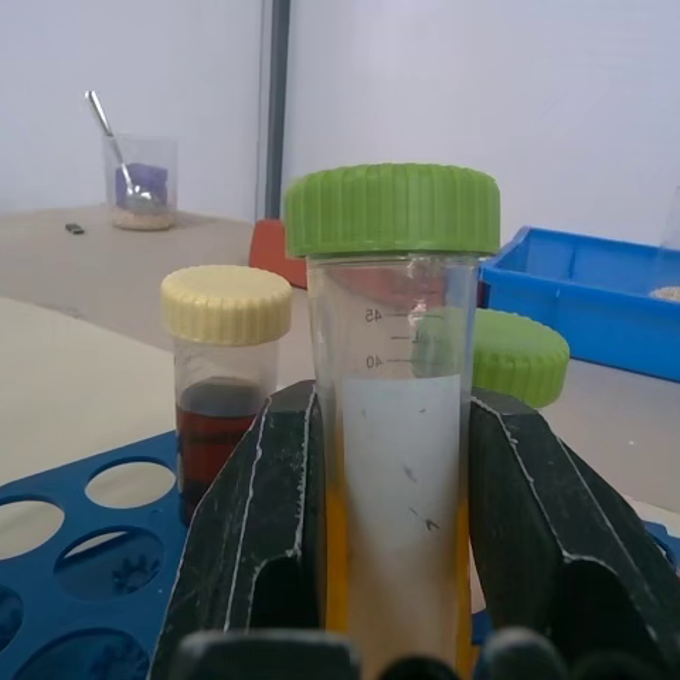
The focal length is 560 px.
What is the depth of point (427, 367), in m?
0.08
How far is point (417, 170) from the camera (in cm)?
7.3
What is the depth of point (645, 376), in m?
0.40
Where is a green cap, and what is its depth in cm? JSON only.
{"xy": [393, 206], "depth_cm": 7.3}
